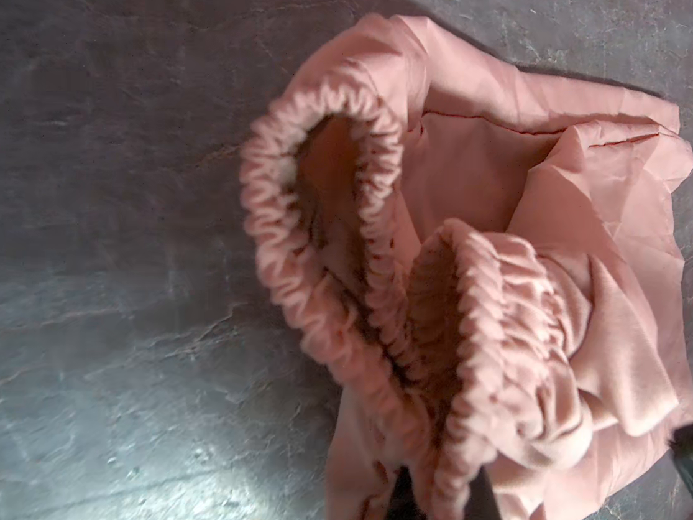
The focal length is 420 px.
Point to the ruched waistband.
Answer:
(324,213)

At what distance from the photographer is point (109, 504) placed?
19.6 cm

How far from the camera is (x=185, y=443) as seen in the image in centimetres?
20.6

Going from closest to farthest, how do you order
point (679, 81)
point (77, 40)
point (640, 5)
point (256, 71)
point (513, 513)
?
point (513, 513) → point (77, 40) → point (256, 71) → point (640, 5) → point (679, 81)

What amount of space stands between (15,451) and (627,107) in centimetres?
42.5

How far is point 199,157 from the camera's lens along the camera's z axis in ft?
0.654

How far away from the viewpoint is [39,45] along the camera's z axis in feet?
0.573

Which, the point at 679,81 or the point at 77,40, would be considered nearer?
the point at 77,40

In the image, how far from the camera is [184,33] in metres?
0.193

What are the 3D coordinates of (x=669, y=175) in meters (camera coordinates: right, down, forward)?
(0.298, -0.072, 0.331)

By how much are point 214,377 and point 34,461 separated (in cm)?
6.0

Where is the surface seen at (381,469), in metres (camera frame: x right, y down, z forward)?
(0.009, 0.044, 0.100)

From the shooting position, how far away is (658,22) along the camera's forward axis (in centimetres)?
37.9

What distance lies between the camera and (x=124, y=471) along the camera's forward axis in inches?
7.77

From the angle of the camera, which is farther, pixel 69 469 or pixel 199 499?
pixel 199 499

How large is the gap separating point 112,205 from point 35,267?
31mm

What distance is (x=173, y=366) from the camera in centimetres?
20.2

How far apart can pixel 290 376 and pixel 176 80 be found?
13.6cm
